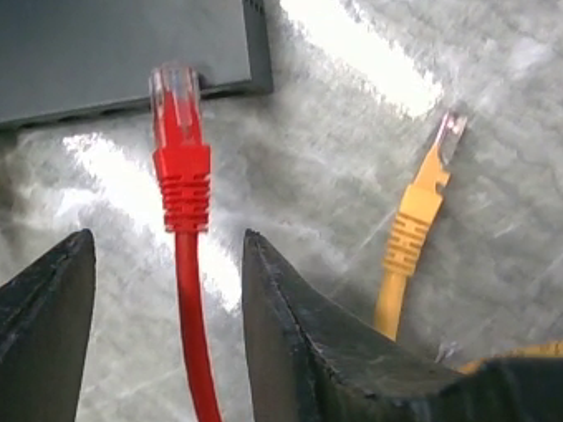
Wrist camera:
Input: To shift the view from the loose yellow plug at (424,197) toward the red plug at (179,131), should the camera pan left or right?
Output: Left.
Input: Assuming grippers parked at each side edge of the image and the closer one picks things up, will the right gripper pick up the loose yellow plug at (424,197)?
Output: Yes.
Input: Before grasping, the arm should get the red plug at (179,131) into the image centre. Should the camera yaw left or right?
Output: Left.
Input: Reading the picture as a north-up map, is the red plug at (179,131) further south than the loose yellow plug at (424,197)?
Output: No.
